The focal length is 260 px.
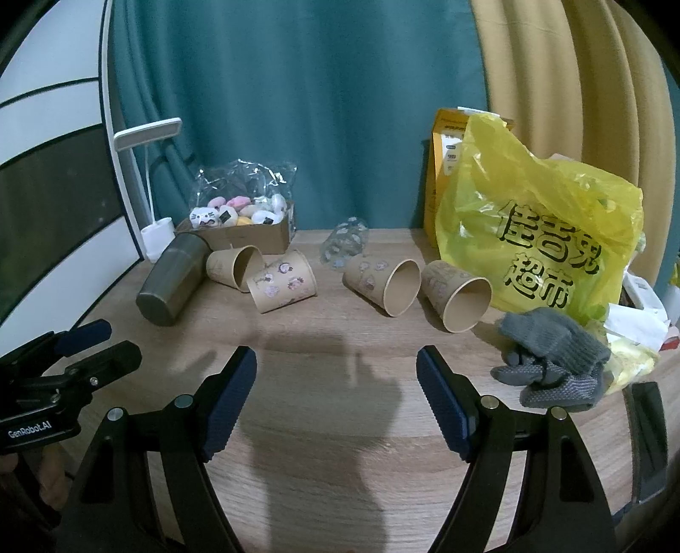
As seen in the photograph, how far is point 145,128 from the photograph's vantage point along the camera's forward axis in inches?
13.15

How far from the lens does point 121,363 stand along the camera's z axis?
10.6 centimetres

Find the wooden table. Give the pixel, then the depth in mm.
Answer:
(340, 340), 300 mm

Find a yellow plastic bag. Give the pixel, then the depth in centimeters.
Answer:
(539,238), 26.5 centimeters

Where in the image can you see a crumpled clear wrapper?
(344, 245)

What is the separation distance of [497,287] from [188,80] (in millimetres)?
708

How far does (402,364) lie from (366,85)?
0.461 metres

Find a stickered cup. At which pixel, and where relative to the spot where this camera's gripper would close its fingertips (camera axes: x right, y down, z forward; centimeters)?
(283, 286), offset (-7.0, -2.7, 19.7)

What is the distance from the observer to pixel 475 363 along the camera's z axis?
24.6cm

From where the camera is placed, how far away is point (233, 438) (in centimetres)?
19.7

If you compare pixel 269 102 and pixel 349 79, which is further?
pixel 269 102

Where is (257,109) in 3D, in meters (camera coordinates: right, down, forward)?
(-0.164, -0.344, 0.432)

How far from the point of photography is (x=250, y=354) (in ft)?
0.350

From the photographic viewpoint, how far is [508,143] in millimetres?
225

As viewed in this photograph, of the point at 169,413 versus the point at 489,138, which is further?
the point at 489,138

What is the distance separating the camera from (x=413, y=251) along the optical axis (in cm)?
46.4

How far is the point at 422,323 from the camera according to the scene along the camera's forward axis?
31.0 centimetres

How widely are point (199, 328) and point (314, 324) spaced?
6.54 inches

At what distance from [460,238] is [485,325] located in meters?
0.131

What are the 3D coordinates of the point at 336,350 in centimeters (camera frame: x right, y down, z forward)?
(-0.2, 8.1, 28.7)
